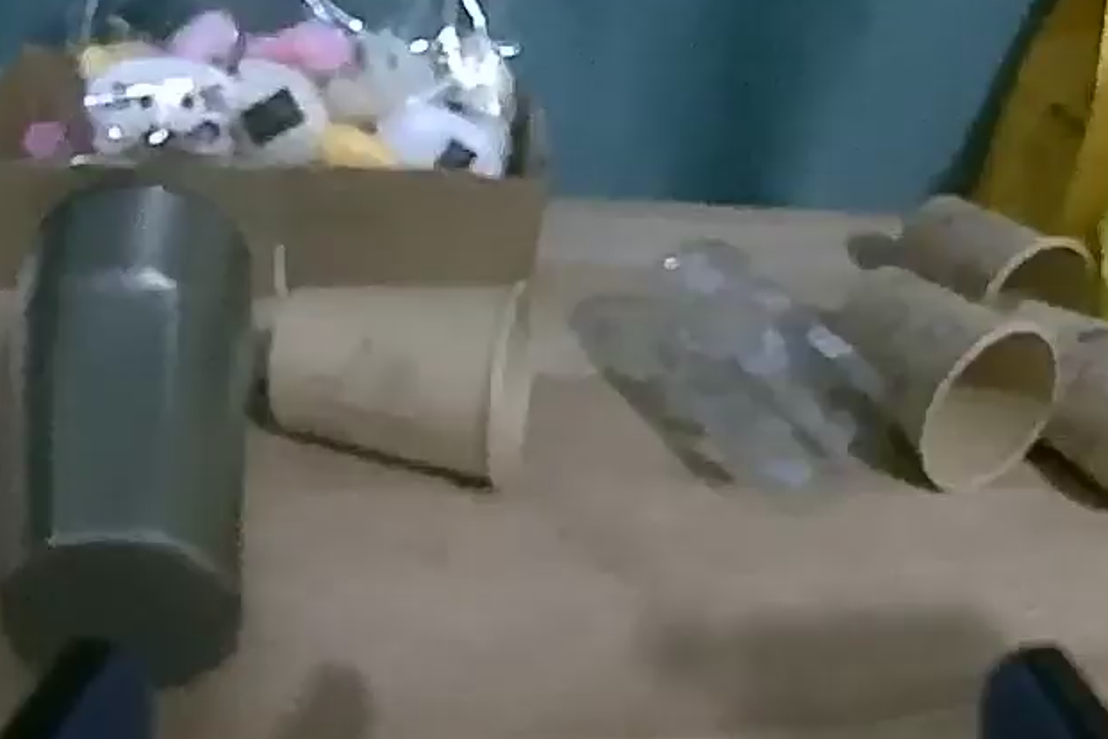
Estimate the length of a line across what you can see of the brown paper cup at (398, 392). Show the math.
True size ≈ 5.8 cm
Edges: (398, 288), (398, 459)
Apparent size = 459 - 288 = 171 px
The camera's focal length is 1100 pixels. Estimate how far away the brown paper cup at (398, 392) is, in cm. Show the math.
Distance from the camera = focal length · true size / apparent size = 1100 · 5.8 / 171 = 37.3 cm
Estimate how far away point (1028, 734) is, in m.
0.096
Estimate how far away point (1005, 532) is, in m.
0.407
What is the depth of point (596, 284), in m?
0.522
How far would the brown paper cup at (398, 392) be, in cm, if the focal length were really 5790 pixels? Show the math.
Distance from the camera = focal length · true size / apparent size = 5790 · 5.8 / 171 = 196.4 cm
